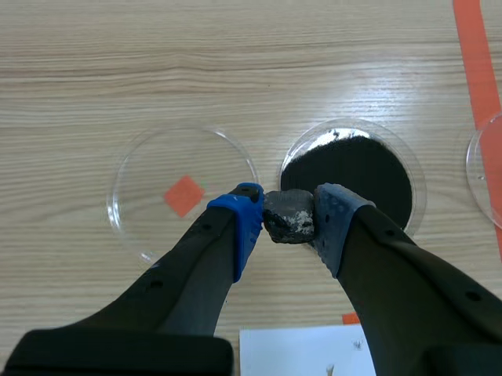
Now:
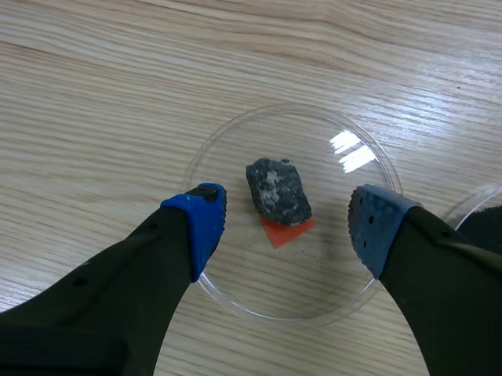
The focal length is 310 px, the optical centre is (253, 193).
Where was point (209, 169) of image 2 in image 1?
[124, 175]
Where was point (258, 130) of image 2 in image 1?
[151, 141]
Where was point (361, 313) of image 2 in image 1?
hidden
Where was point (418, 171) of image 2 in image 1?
[260, 140]
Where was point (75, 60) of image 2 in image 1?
[14, 128]
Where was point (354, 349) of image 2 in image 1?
[252, 266]
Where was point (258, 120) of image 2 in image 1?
[150, 135]
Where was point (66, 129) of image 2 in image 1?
[15, 175]
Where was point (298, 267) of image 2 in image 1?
hidden
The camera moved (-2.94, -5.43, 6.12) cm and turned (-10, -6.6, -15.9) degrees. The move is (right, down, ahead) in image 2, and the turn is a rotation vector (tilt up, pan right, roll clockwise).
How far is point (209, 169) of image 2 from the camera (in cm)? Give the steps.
Match in image 1: (124, 175)
Lens distortion: small
Without the rotation = (124, 175) rotated by (10, 6.6, 15.9) degrees = (177, 92)
Parallax in y = 92 - 169 = -77 px
Pixels from centre = 92 - 193 = -101 px
Depth = (focal length · move down - pixels from centre · move ahead) / parallax = (310 · (-5.43) - (-101) · 6.12) / (-77) = (-1683.3 - (-618.12)) / (-77) = -1065.18 / (-77) = 13.8 cm
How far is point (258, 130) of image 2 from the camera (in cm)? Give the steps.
Match in image 1: (151, 141)
Lens distortion: small
Without the rotation = (151, 141) rotated by (10, 6.6, 15.9) degrees = (211, 64)
Parallax in y = 64 - 130 = -66 px
Pixels from centre = 64 - 193 = -129 px
Depth = (focal length · move down - pixels from centre · move ahead) / parallax = (310 · (-5.43) - (-129) · 6.12) / (-66) = (-1683.3 - (-789.48)) / (-66) = -893.82 / (-66) = 13.5 cm
